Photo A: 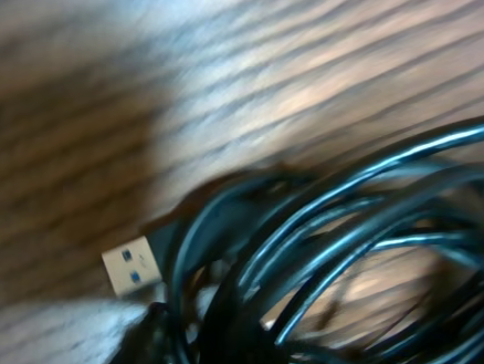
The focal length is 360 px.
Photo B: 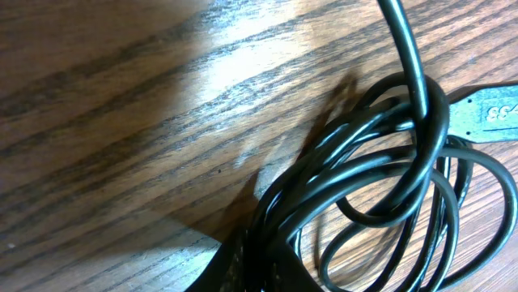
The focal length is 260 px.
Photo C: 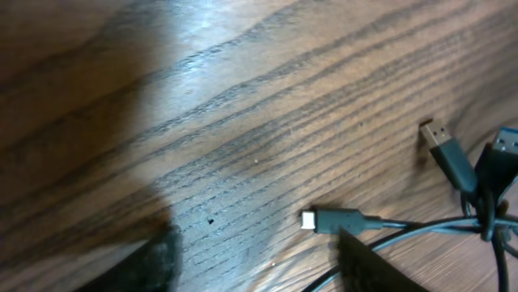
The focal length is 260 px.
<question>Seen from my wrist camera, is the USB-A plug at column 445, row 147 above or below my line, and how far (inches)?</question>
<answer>Up 0.4 in</answer>
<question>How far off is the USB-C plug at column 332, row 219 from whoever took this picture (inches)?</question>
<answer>5.2 in</answer>
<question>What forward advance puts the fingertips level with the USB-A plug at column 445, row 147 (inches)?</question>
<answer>2.2 in</answer>
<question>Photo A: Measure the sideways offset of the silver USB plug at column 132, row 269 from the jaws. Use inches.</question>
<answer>Left 0.7 in</answer>
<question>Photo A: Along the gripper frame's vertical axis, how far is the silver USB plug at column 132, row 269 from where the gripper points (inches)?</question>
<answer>Up 0.4 in</answer>
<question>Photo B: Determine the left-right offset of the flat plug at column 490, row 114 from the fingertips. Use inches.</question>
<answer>Right 3.7 in</answer>
